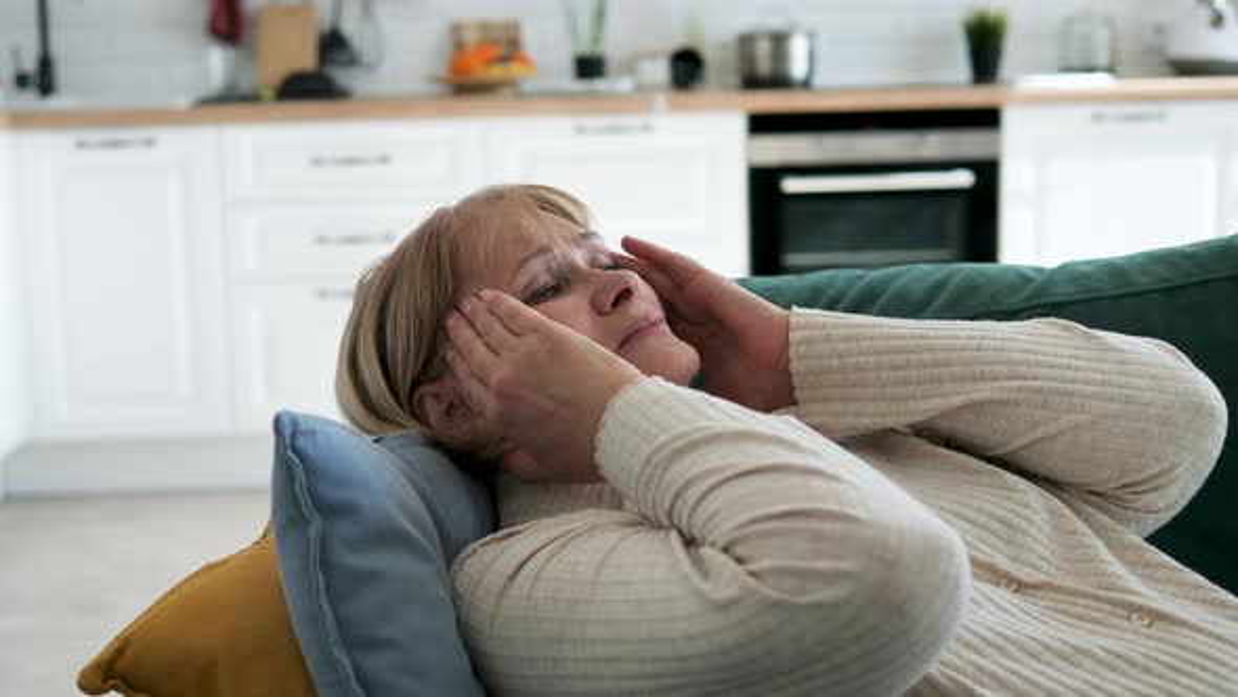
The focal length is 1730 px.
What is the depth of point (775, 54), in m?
4.80
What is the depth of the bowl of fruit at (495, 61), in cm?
497.7
